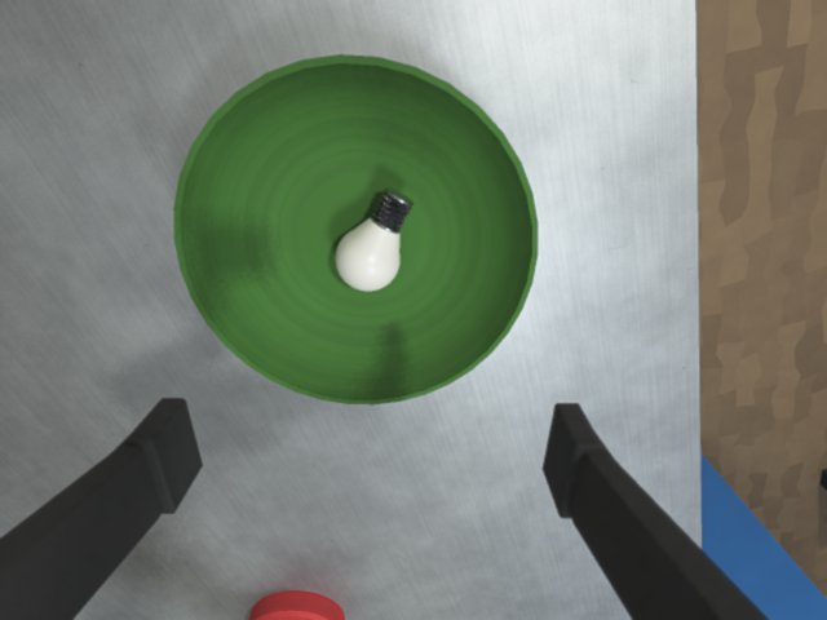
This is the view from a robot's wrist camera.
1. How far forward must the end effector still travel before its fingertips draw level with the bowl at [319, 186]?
140 millimetres
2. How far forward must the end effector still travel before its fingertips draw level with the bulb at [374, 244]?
112 millimetres
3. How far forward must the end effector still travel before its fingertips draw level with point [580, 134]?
148 millimetres
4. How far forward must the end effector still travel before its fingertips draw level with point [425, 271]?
143 millimetres
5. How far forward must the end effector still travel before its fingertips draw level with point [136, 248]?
142 millimetres
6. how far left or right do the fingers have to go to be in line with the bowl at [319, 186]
Left 38 millimetres
